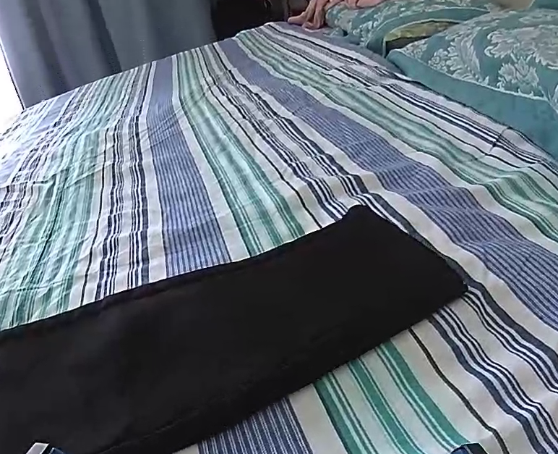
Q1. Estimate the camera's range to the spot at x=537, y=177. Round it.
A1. approx. 35 cm

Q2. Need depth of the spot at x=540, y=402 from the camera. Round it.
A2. approx. 18 cm

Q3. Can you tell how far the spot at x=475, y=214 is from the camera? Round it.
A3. approx. 32 cm

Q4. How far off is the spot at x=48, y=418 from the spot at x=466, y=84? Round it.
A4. approx. 57 cm

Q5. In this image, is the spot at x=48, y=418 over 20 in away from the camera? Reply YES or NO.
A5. NO

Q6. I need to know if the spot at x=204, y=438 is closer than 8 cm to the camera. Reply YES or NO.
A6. NO

